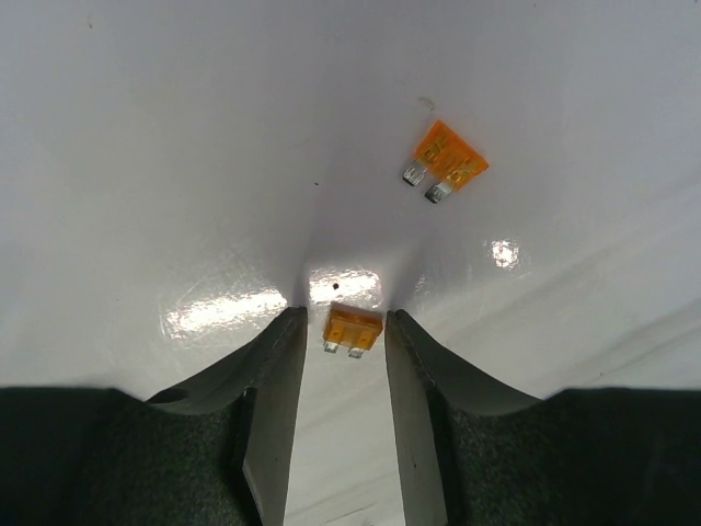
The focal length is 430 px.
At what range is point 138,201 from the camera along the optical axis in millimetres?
127

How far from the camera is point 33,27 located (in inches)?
4.05

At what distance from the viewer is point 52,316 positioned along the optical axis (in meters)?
0.149

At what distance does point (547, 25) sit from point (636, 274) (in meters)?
0.088

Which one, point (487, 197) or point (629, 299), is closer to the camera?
point (487, 197)

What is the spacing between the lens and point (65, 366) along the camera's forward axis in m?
0.161

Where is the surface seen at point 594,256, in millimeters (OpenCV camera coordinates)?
(79, -3, 140)

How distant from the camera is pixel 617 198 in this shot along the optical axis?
130 millimetres

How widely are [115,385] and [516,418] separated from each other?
170 millimetres

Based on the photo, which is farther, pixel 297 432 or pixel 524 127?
pixel 297 432

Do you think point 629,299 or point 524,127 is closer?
point 524,127

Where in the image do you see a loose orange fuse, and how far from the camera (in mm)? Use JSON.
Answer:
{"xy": [353, 329], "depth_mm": 150}

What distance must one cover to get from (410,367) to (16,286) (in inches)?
5.30

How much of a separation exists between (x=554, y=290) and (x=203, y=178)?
0.120 metres

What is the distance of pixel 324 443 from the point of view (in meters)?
0.188

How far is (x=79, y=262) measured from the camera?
138 mm

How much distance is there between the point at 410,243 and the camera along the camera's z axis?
13.7cm

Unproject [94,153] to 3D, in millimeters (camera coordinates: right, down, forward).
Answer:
(-73, -31, 119)
